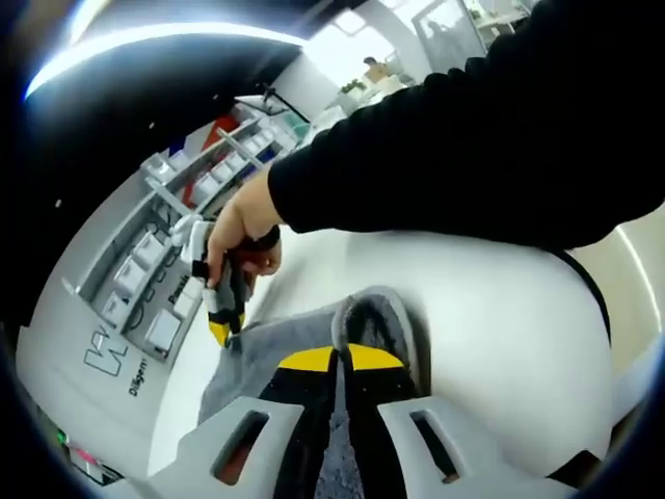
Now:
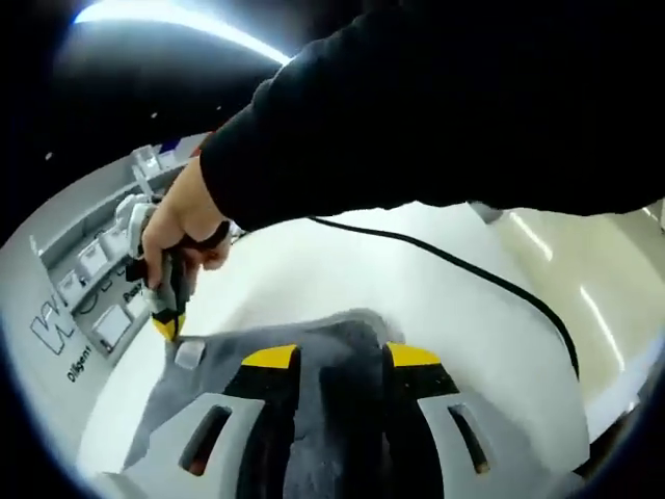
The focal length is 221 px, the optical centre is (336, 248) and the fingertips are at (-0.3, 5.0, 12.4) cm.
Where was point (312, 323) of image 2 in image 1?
[338, 305]
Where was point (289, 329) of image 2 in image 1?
[319, 315]
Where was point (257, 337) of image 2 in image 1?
[291, 326]
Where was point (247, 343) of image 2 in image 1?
[286, 336]
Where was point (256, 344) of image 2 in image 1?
[293, 339]
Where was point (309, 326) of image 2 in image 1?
[335, 309]
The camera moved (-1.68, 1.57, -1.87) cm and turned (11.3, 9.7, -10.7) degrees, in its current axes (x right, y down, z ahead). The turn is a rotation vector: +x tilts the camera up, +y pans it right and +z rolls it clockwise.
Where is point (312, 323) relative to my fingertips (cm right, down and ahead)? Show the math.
Match in image 1: (338, 305)
Lens distortion: too large to triangulate
Depth by eye ≈ 18.4 cm
Right of the camera ≈ -2.1 cm
Down from the camera ≈ 6.5 cm
Offset = (right, down, depth) − fingertips = (-2.1, 6.5, 18.4) − (-0.3, 5.0, 12.4) = (-1.8, 1.5, 6.0) cm
Is that point where the fingertips would close? no
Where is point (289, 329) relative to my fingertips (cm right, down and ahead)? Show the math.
Match in image 1: (319, 315)
Lens distortion: too large to triangulate
Depth by eye ≈ 19.2 cm
Right of the camera ≈ -4.3 cm
Down from the camera ≈ 7.4 cm
Offset = (right, down, depth) − fingertips = (-4.3, 7.4, 19.2) − (-0.3, 5.0, 12.4) = (-4.0, 2.4, 6.8) cm
Is that point where the fingertips would close? no
